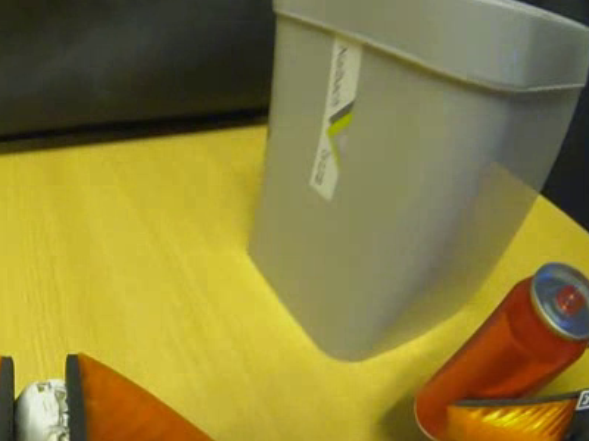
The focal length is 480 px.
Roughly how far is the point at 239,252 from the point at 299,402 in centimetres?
17.8

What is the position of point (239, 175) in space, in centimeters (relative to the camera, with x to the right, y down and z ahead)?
(-6.6, -6.0, 55.7)

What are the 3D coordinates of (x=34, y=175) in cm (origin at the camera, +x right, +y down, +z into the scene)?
(-28.3, -5.5, 45.6)

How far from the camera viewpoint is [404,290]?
30.4cm

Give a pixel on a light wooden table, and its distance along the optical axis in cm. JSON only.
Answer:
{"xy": [13, 238], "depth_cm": 37.0}

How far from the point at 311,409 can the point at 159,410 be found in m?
0.24

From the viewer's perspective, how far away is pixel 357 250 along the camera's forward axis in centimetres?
31.8

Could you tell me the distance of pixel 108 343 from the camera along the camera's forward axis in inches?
12.39

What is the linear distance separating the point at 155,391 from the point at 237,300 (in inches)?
4.64

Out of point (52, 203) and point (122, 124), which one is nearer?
point (52, 203)

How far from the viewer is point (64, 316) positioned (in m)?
0.32

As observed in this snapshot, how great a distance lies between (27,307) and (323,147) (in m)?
0.26

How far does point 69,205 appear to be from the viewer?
43.2cm

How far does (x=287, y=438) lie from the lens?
11.49 inches

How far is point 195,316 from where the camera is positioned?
362 millimetres

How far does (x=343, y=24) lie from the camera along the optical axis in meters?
0.26

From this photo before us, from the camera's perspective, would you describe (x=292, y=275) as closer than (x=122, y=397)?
No

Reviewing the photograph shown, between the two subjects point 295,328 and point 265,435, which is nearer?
point 265,435
